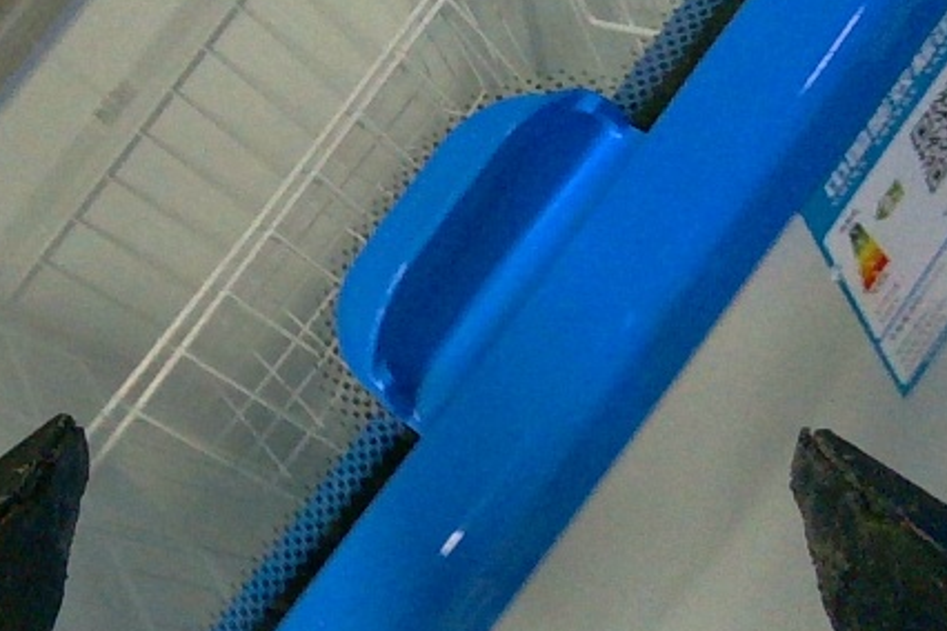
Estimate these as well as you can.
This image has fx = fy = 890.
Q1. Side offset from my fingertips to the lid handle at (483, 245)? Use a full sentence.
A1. Lining my fingers up with the lid handle at (483, 245) takes a sideways move of 17 millimeters to the right.

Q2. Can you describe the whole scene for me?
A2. A glossy blue frame with a moulded grip runs diagonally across the view, next to a clear panel with a dotted border. White wire baskets can be seen through the panel, and a pale surface with a printed label lies on the other side. Two dark gripper tips poke in from the left and right edges.

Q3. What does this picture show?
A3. It shows a close view of what looks like a chest freezer, with a blue handle on its see-through lid and a gripper's dark tips at the sides.

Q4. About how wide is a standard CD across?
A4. About 12 centimetres.

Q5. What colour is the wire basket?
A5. The wire basket is white.

